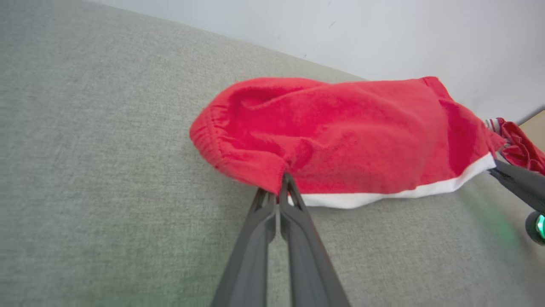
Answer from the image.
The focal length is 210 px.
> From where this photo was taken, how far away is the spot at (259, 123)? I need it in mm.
Approx. 118 millimetres.
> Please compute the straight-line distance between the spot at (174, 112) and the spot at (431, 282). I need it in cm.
Approx. 20.8 centimetres.
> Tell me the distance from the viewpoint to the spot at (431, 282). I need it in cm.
Approx. 13.1 centimetres.
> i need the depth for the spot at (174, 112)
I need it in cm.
Approx. 14.9 centimetres.
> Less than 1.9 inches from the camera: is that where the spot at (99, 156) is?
No.
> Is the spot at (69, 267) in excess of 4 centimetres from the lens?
Yes.
